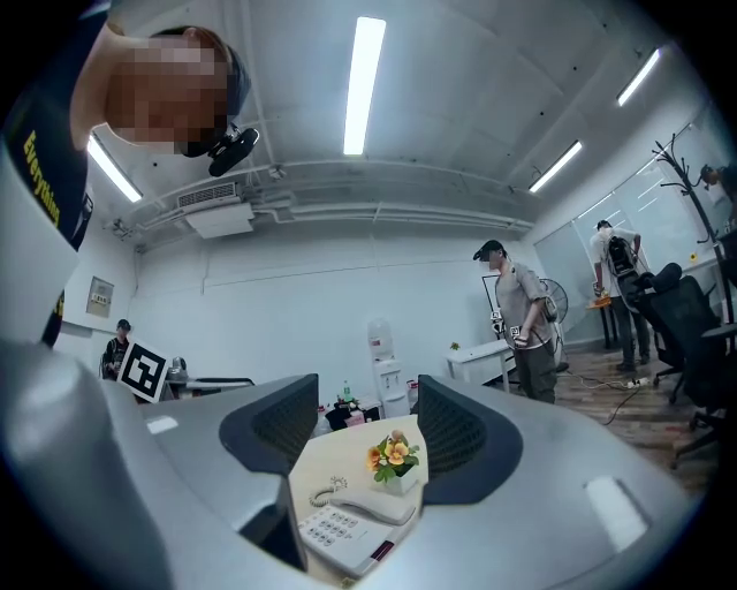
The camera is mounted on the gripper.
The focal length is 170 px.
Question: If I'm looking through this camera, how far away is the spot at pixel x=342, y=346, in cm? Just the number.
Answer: 211.9

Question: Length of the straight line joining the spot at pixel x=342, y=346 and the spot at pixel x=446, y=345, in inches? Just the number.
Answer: 58.2

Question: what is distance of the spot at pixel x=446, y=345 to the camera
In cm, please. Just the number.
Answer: 234.8

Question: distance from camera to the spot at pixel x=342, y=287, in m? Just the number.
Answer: 2.343

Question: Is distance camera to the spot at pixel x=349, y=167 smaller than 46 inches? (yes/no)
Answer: No.

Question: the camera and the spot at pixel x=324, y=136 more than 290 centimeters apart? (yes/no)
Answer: No.

